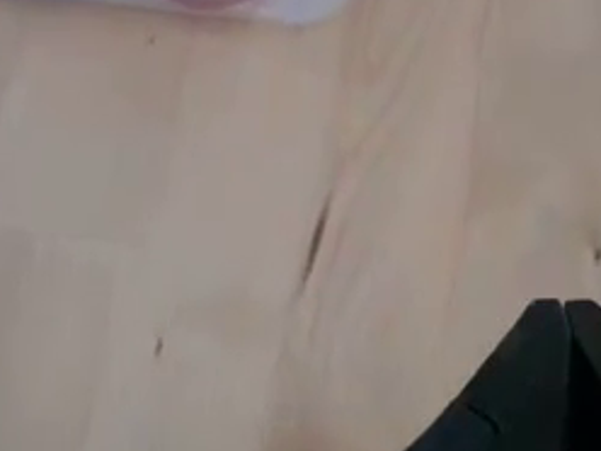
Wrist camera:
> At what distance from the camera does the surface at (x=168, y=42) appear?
about 25.6 centimeters
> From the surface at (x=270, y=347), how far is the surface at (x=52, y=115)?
about 9.4 centimeters
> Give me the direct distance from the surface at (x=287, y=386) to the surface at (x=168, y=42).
about 11.2 centimeters
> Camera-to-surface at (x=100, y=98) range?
about 25.1 centimeters
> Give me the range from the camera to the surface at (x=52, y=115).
about 24.9 centimeters
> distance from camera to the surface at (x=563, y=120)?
about 24.8 centimeters
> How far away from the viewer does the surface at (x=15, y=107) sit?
about 25.0 centimeters
